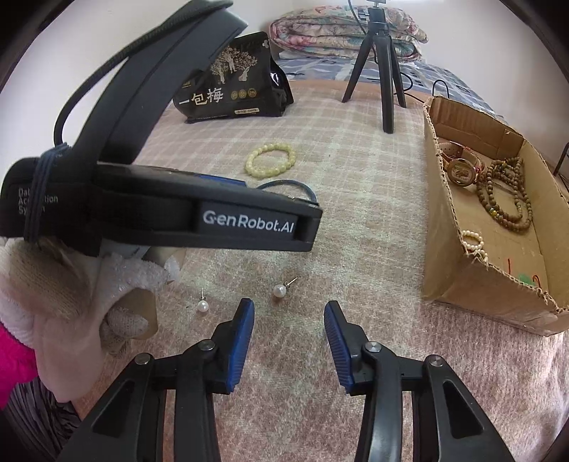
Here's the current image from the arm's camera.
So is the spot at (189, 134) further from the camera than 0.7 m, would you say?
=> No
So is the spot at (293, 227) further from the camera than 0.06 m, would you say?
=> Yes
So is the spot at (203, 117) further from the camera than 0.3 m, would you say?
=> Yes
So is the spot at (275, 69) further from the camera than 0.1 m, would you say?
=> Yes
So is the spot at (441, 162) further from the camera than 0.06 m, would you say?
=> Yes
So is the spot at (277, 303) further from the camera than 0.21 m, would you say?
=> No
